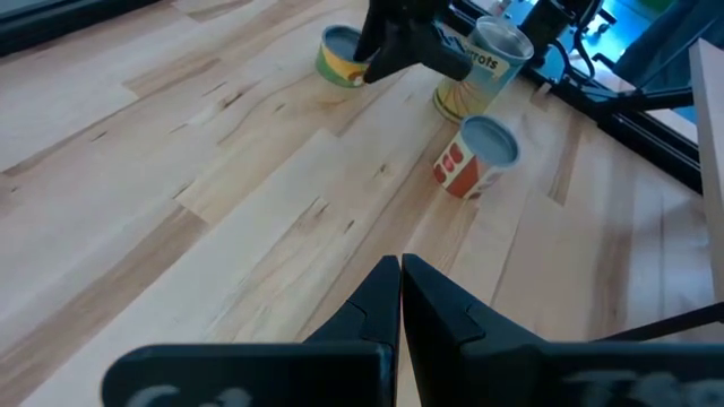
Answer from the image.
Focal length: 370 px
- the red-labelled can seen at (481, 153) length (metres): 0.083
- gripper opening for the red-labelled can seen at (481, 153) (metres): 0.057
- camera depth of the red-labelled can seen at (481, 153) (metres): 0.332
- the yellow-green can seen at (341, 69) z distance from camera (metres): 0.392
